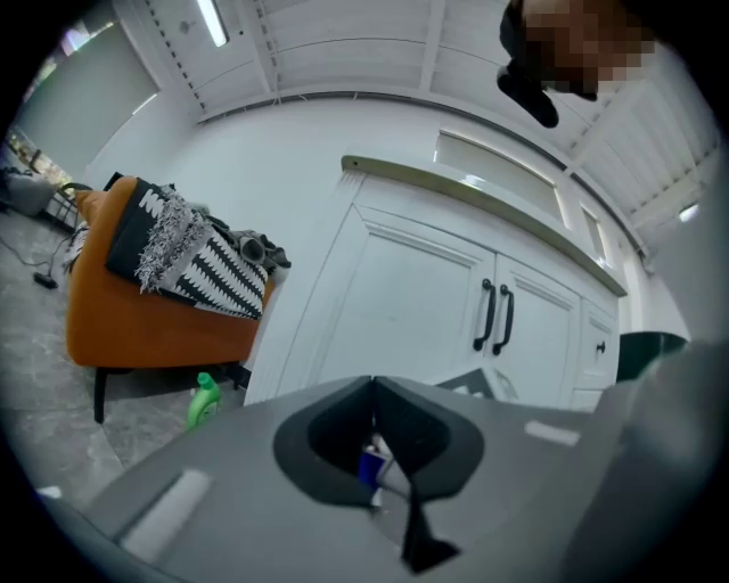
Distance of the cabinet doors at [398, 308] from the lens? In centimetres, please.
about 25.8 centimetres
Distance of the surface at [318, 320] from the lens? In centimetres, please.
about 24.7 centimetres
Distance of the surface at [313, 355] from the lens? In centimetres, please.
about 23.5 centimetres
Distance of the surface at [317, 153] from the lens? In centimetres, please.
about 104.6 centimetres
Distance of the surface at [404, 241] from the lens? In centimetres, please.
about 28.4 centimetres
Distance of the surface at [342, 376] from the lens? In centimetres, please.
about 23.1 centimetres
